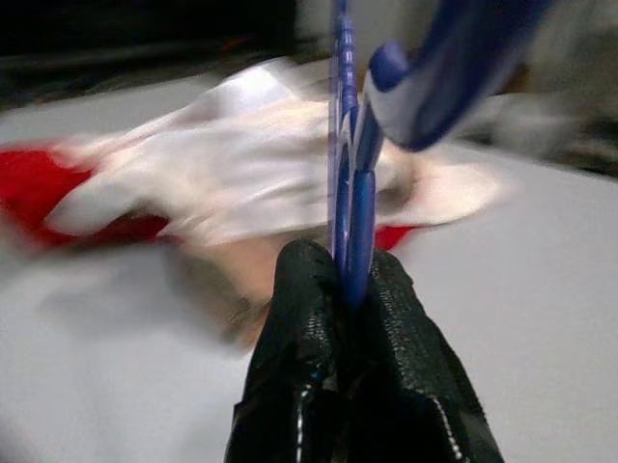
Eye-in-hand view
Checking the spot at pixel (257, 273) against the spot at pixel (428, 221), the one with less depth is the spot at pixel (257, 273).
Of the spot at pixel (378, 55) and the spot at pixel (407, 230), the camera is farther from the spot at pixel (407, 230).
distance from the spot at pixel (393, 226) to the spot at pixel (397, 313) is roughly 31.1 centimetres
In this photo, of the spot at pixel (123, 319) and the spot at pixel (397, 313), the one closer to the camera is the spot at pixel (397, 313).
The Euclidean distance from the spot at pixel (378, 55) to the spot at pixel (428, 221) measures 34.3 centimetres.
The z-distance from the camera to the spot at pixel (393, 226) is 37.0 centimetres.
